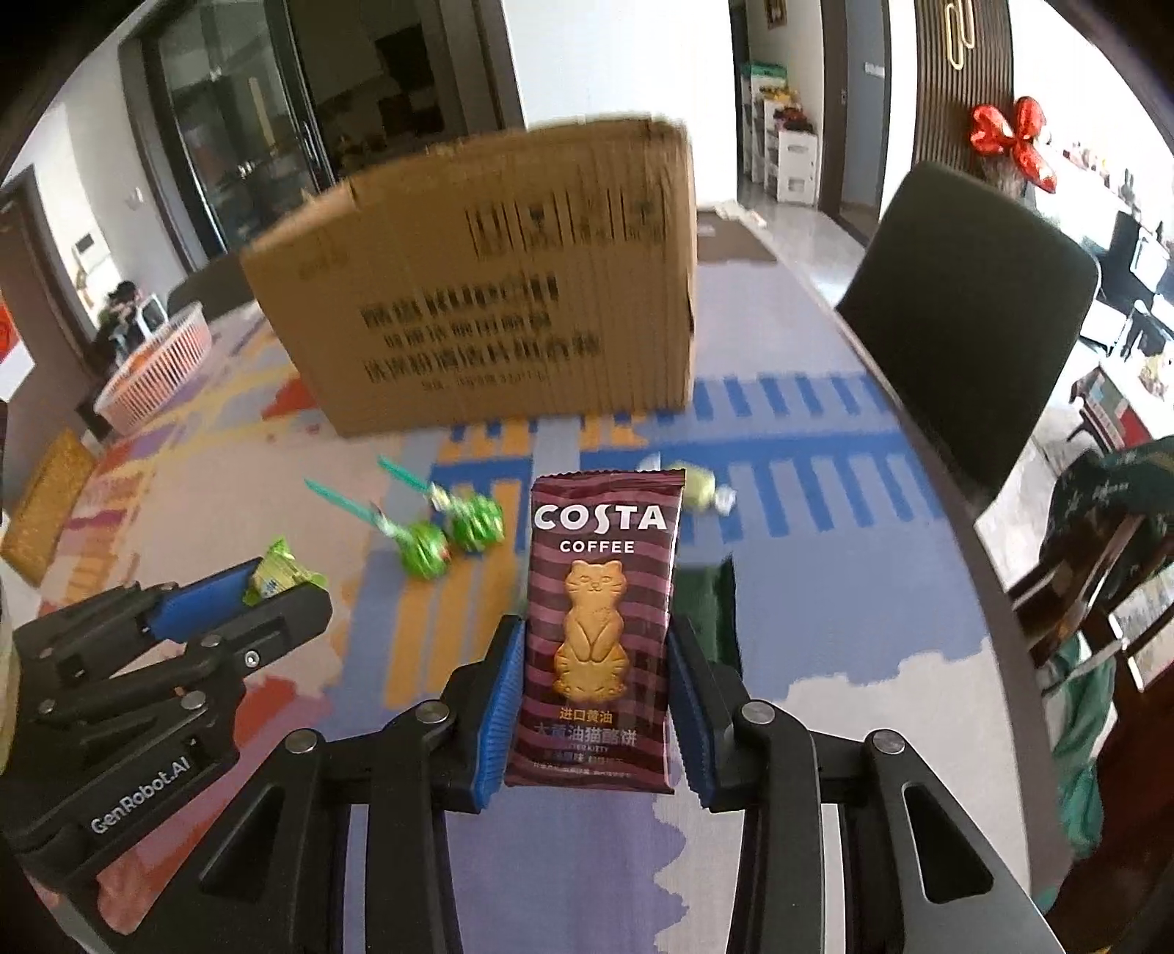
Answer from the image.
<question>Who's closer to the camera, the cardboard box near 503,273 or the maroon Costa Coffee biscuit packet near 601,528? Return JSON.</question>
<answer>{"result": "maroon Costa Coffee biscuit packet"}</answer>
